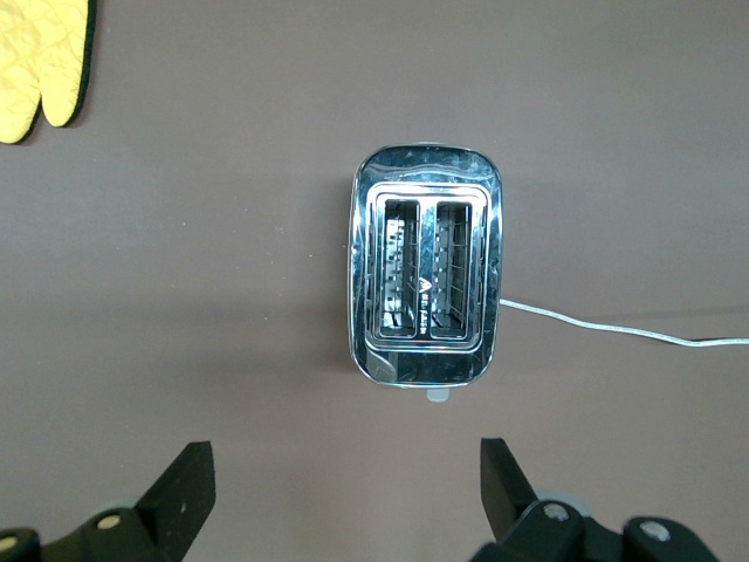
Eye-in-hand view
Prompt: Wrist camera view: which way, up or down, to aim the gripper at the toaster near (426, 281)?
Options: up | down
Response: up

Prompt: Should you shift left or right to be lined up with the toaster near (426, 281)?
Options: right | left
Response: right

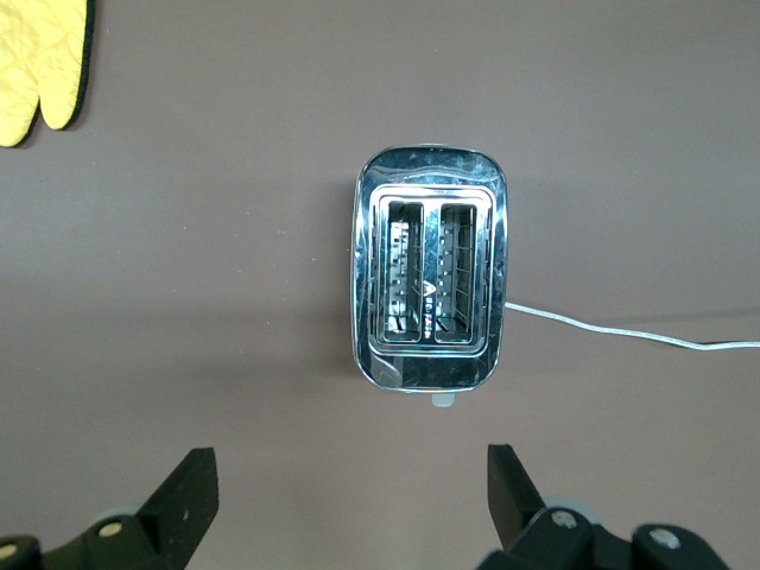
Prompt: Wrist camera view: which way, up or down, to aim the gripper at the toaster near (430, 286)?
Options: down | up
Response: up

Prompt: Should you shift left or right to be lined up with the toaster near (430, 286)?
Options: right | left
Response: right

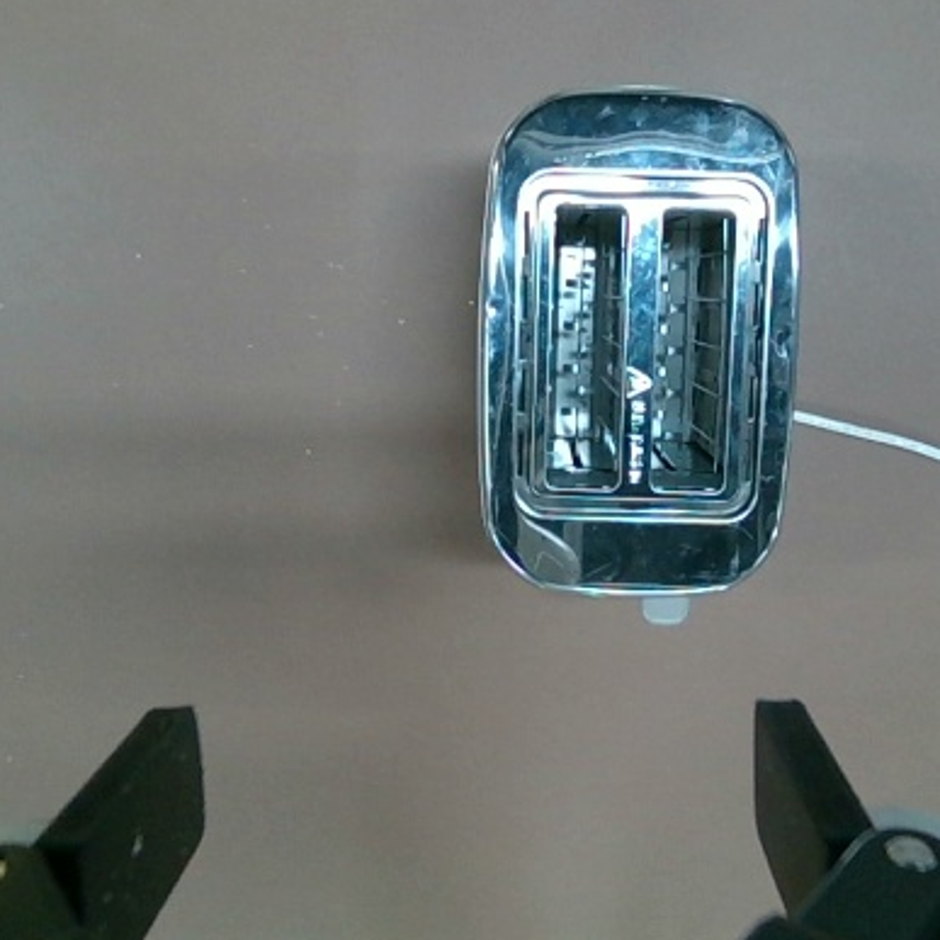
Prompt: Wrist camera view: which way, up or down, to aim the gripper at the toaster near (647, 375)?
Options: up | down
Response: up

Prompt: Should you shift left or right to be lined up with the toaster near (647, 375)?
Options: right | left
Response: right

